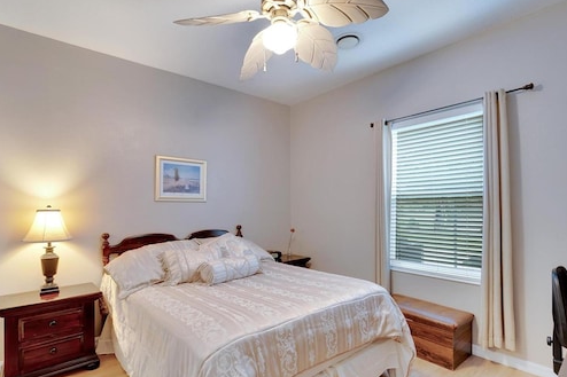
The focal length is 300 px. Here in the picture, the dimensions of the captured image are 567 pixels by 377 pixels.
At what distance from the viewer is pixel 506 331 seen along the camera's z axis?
8.01 feet

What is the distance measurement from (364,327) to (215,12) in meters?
2.53

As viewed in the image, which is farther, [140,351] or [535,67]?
[535,67]

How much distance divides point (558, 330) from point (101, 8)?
3.64 meters

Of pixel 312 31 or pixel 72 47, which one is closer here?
pixel 312 31

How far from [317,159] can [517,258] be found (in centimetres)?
238

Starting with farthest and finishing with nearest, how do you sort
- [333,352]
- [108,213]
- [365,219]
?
[365,219], [108,213], [333,352]

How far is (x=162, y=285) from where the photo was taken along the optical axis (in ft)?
7.65

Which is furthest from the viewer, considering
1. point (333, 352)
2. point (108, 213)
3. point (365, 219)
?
point (365, 219)

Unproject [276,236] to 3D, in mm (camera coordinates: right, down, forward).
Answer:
(-119, 695, 4288)

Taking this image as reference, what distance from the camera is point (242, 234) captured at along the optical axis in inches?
153

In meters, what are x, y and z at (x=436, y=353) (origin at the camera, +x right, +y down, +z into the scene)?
(1.28, 1.39, 2.54)

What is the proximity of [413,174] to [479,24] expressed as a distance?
4.50ft

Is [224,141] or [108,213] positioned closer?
[108,213]

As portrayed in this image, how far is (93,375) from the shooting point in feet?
7.42

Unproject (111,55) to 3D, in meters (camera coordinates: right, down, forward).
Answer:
(-1.69, -1.30, 2.97)

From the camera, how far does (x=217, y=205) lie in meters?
3.67

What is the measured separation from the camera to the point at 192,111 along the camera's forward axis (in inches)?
138

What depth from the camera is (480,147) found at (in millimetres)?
2766

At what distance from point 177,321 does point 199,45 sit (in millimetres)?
2372

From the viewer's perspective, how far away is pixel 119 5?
7.38ft

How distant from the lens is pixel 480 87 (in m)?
2.76

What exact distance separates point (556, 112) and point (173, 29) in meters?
3.06
